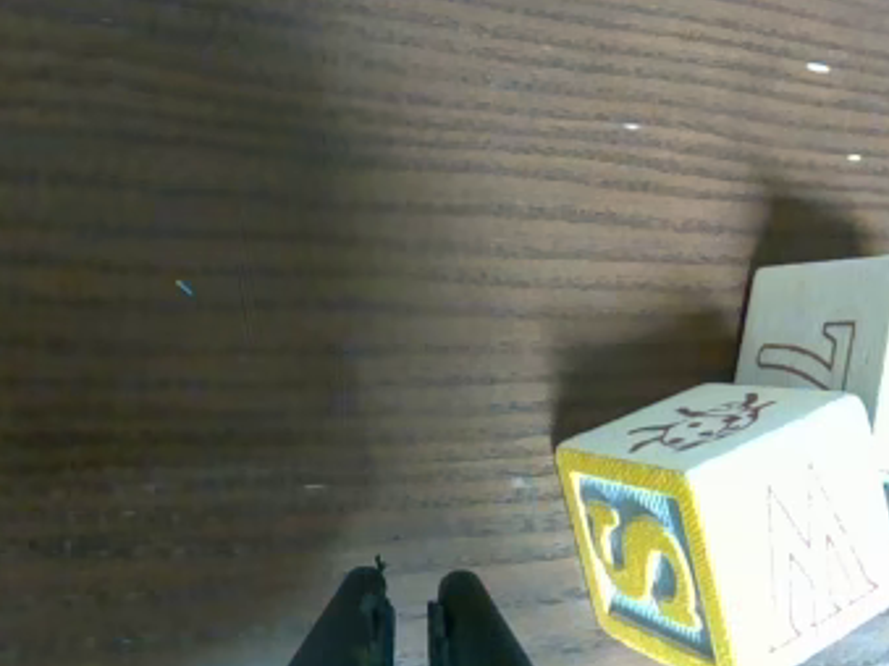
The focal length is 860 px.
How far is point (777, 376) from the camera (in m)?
0.136
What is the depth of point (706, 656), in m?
0.109
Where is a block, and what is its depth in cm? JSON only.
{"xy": [725, 494], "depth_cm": 10.5}
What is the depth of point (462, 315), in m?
0.124
